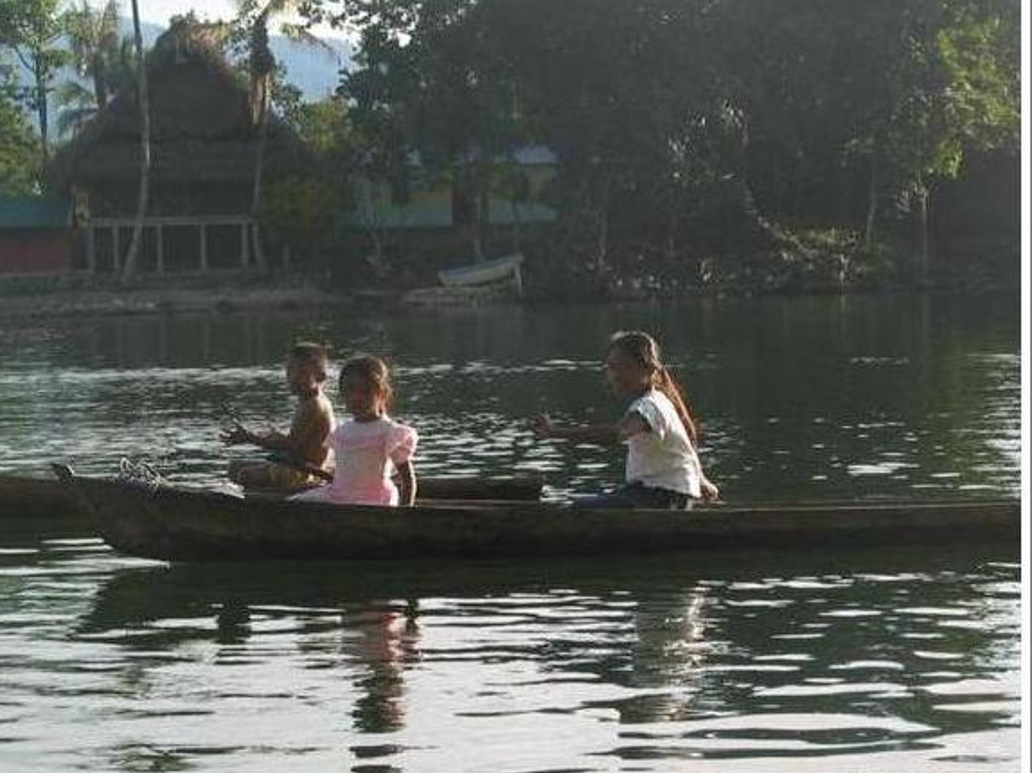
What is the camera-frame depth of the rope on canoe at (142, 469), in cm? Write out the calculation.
Edge pixels: (118, 466), (164, 476)
Real span parallel to the image plane ~ 22.9 cm
Span in the image = sqrt((164 - 118)**2 + (476 - 466)**2) = 47 px
Focal length ~ 2410 px
Depth = focal length * real span / span in the image = 2410 * 22.9 / 47 = 1174.2 cm
